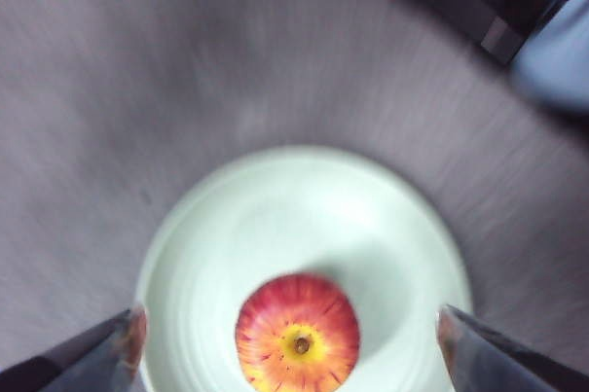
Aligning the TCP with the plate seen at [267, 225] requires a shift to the left.
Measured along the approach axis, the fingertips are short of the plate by fifteen centimetres.
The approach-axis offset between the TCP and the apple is seven centimetres.
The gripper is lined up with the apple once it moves zero centimetres to the right and six centimetres down.
